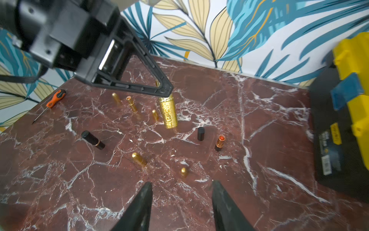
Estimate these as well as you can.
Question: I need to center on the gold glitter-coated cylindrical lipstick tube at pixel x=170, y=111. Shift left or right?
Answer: Left.

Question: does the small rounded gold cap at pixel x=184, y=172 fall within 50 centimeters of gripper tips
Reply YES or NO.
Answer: YES.

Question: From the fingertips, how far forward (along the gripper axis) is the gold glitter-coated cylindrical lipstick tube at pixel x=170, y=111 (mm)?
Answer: 85 millimeters.

